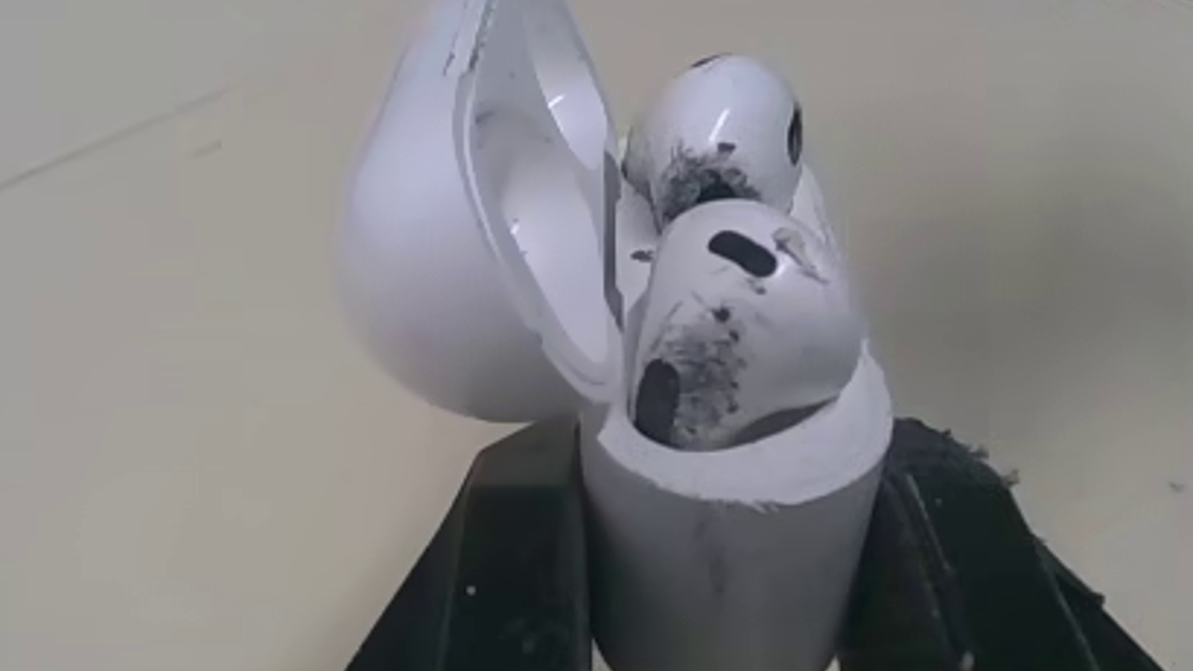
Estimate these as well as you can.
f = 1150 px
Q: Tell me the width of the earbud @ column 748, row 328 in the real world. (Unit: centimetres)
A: 1.5 cm
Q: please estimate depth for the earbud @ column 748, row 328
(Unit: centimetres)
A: 6.9 cm
